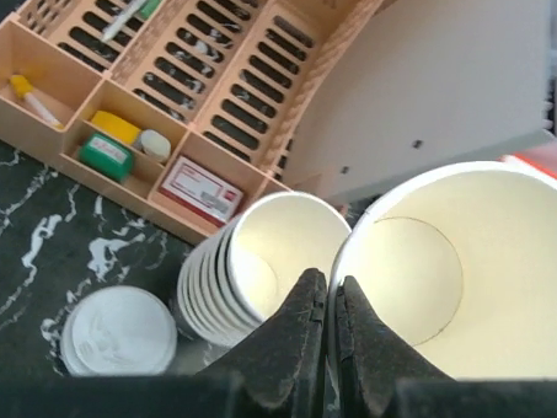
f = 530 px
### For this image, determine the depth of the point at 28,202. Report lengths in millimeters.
It's roughly 497 millimeters from the lens.

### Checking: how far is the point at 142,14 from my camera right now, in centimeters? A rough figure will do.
It's 58 centimeters away.

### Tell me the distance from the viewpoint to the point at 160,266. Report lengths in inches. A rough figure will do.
About 21 inches from the camera.

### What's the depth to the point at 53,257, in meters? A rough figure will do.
It's roughly 0.49 meters from the lens.

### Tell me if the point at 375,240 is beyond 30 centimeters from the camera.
no

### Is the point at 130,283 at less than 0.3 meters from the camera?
no

